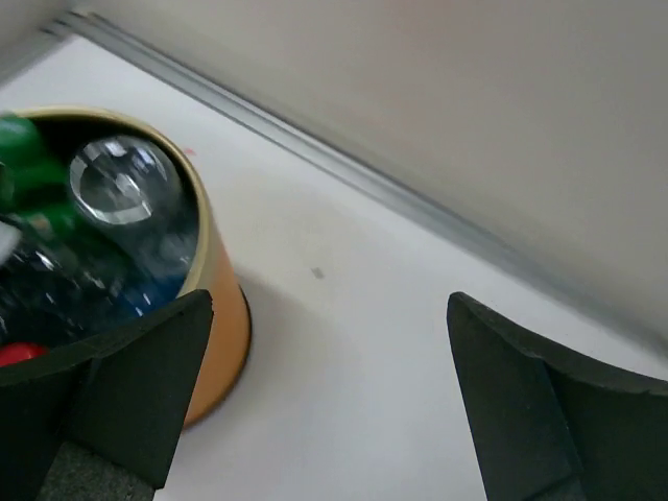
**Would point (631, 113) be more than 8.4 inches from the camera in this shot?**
Yep

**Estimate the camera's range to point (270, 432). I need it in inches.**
Roughly 18.1 inches

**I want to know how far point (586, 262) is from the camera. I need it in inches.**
Roughly 20.6 inches

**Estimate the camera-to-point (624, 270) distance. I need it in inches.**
Roughly 19.5 inches

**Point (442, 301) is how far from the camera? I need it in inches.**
Roughly 21.7 inches

